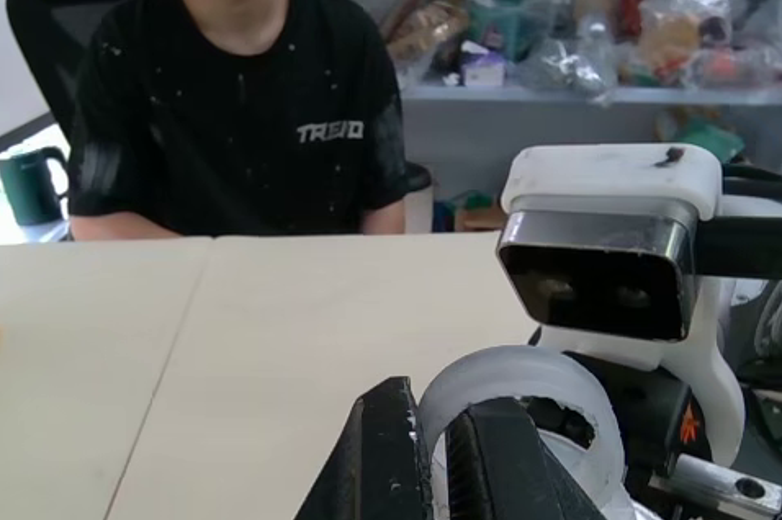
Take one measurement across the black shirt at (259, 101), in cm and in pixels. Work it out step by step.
Physical size ≈ 43.6 cm
Edge pixels: (77, 101), (398, 101)
Apparent size = 398 - 77 = 321 px
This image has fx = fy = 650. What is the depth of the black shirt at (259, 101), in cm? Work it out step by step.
Distance = focal length · physical size / apparent size = 650 · 43.6 / 321 = 88.3 cm
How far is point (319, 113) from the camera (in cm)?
87.9
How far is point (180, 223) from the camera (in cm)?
92.0
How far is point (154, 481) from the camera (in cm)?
38.9
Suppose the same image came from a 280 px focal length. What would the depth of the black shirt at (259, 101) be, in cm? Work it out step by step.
Distance = focal length · physical size / apparent size = 280 · 43.6 / 321 = 38.0 cm
